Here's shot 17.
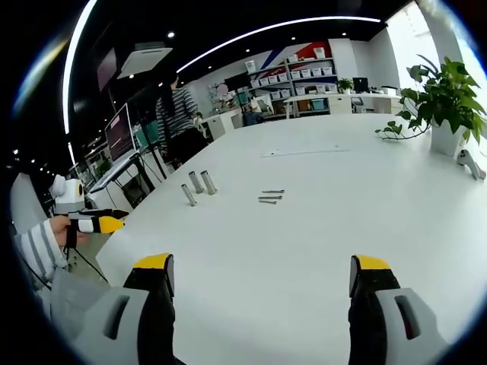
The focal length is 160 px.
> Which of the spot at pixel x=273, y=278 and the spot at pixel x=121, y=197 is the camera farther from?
spot at pixel x=121, y=197
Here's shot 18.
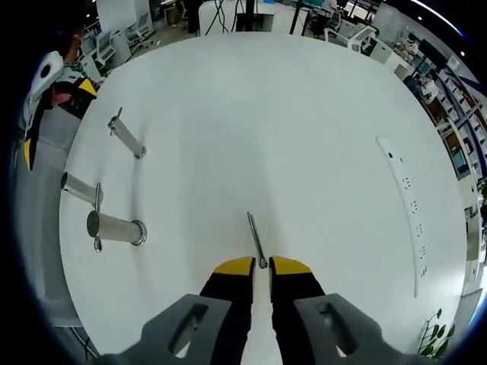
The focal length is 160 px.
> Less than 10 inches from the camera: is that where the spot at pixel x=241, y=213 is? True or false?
True
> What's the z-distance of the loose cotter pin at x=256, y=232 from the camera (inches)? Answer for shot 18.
5.6
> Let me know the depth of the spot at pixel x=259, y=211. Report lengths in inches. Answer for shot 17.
12.6
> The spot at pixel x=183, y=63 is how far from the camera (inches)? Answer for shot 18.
9.2
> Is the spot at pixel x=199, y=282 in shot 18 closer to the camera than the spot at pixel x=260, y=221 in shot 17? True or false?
True
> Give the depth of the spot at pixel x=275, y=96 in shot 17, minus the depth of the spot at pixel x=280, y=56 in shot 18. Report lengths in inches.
176.3
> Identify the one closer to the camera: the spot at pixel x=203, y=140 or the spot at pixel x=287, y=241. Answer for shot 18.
spot at pixel x=287, y=241
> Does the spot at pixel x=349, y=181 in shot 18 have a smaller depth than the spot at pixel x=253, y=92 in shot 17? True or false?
True
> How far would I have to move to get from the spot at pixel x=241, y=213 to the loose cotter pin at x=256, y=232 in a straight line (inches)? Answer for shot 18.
0.9
